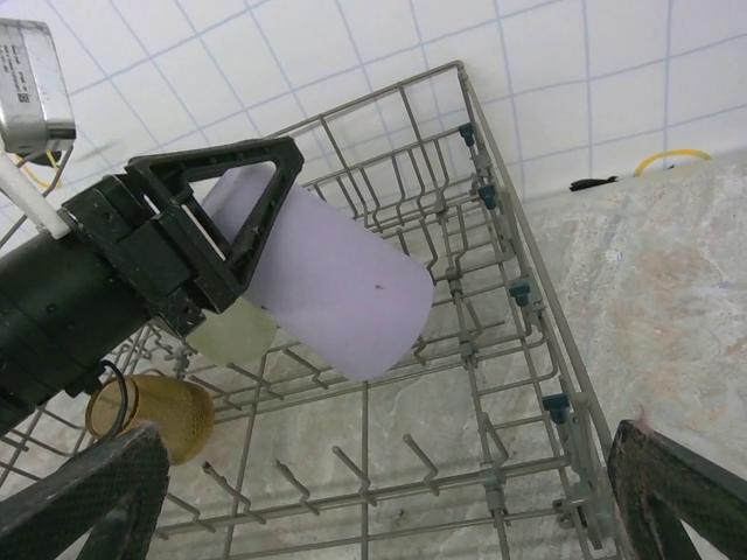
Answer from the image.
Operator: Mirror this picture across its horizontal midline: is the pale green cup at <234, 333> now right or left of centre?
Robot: left
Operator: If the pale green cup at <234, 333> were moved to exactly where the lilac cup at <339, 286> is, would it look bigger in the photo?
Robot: yes
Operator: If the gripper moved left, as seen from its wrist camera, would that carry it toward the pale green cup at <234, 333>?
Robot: yes
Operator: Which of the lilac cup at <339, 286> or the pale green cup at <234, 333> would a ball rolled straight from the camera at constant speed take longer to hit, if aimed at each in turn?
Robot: the pale green cup
